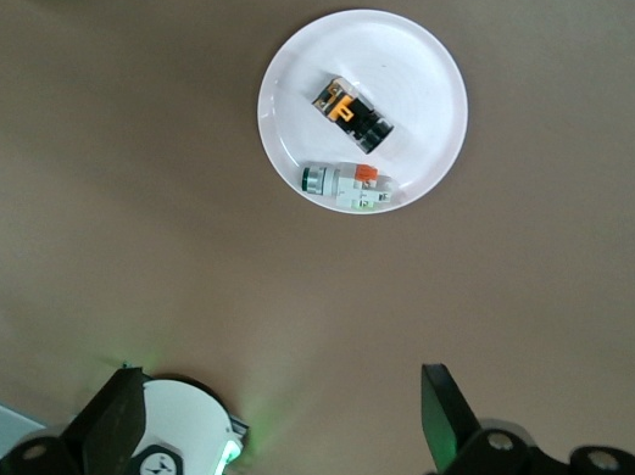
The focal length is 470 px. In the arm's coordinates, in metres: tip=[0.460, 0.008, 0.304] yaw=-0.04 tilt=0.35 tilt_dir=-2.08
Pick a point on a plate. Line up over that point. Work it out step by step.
Plate: at (399, 66)
Where the gripper would land: (348, 140)
Gap right in the image ≈ 0.041 m
Gap up in the image ≈ 0.060 m
Image right, in the arm's axes = (cos(yaw), sin(yaw)) = (cos(-0.04), sin(-0.04)) = (0.999, -0.040)
Image up, in the arm's axes = (-sin(yaw), cos(yaw)) = (0.040, 0.999)
Move = gap right × image right + gap up × image up = 0.041 × (0.999, -0.040) + 0.060 × (0.040, 0.999) = (0.043, 0.058) m
Goal = tip + move = (0.460, 0.008) + (0.043, 0.058) = (0.503, 0.066) m
Distance to move = √(0.043² + 0.058²) = 0.072 m
Lined up to begin with (within 0.02 m)? 0.072 ≥ 0.02, so no
